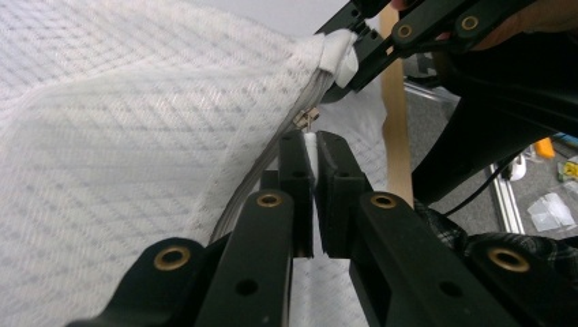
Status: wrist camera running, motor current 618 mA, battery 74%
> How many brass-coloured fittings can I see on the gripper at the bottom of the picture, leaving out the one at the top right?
There are four brass-coloured fittings on the bottom gripper.
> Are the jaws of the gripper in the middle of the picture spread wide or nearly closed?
Nearly closed
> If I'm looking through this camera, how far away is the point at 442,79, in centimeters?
About 22 centimeters
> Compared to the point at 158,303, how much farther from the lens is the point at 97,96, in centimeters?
About 8 centimeters
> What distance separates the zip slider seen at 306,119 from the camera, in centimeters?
About 13 centimeters
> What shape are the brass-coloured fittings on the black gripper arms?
Round, like rings
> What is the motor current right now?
618 mA
